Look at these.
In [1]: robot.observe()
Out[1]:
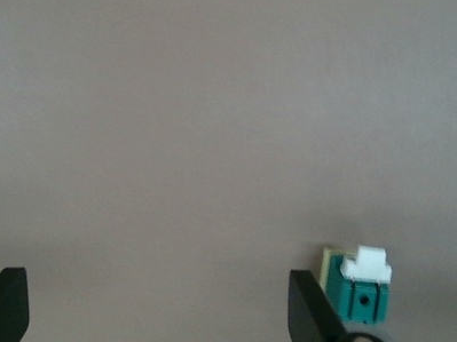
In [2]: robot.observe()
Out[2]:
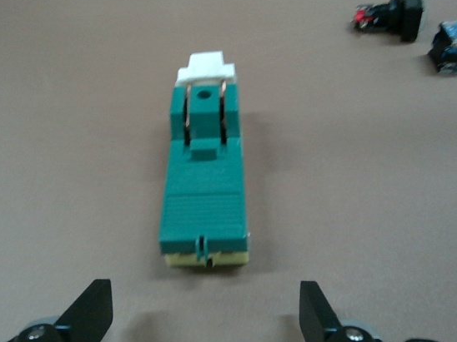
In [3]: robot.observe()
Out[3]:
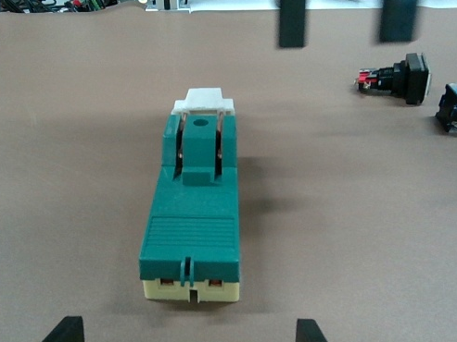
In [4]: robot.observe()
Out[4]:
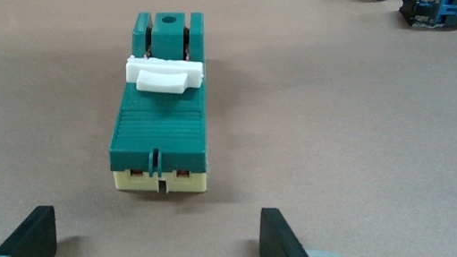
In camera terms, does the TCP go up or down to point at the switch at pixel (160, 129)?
Up, as the camera sees it.

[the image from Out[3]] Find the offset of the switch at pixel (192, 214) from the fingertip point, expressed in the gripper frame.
To get to the switch at pixel (192, 214): 0 cm to the right, 6 cm up and 1 cm forward.

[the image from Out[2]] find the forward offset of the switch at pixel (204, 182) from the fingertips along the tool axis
About 2 cm.

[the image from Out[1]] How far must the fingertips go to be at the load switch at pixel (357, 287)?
It's 26 cm.

